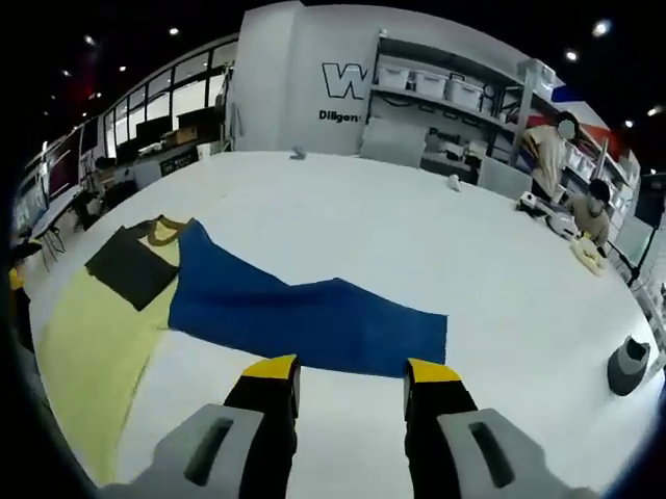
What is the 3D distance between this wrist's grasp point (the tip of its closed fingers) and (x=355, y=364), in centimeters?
10.7

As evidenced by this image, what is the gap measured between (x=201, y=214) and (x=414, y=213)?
58.0 cm

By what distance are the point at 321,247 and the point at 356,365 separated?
0.233 metres

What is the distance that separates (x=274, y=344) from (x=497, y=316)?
33.1 cm

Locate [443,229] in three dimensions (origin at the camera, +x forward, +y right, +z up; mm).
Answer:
(517, 261, 72)

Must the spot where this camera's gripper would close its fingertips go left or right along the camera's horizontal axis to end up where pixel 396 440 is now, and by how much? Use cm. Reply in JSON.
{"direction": "right", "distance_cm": 4.0}

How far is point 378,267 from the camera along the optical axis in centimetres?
36.5

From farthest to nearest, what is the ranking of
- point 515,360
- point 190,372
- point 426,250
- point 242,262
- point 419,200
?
point 419,200 > point 426,250 > point 242,262 > point 515,360 > point 190,372

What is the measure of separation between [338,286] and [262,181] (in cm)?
60.4

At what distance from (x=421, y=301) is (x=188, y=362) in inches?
12.52

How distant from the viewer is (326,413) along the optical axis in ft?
0.556

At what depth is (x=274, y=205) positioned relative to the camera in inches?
21.60

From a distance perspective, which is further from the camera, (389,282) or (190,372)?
(389,282)

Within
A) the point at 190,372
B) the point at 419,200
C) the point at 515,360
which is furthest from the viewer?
the point at 419,200

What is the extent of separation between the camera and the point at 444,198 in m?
0.756

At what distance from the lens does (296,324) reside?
0.830ft

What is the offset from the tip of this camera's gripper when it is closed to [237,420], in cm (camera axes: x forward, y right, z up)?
(-7.6, -4.5, 0.2)

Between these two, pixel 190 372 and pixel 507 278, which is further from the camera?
pixel 507 278

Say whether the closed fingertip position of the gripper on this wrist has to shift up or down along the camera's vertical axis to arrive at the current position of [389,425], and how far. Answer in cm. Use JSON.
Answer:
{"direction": "down", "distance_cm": 10.4}

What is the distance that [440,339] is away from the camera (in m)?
0.248

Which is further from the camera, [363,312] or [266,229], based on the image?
[266,229]

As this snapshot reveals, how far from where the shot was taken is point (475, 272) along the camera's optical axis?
0.374m

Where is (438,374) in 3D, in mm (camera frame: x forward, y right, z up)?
(82, 44, -53)

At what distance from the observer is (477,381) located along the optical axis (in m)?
0.194

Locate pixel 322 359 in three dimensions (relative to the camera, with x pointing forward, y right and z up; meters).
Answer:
(0.220, -0.021, -0.110)

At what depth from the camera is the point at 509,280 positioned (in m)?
0.361

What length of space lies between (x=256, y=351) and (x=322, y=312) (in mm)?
96
